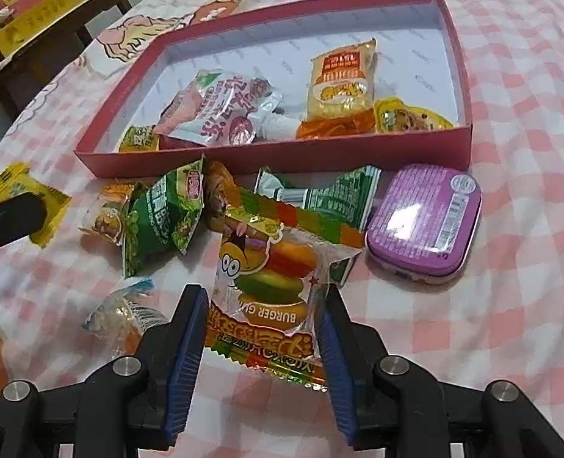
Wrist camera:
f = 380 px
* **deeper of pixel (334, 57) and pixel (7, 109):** pixel (7, 109)
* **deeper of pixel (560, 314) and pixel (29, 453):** pixel (560, 314)
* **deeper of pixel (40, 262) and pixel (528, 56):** pixel (40, 262)
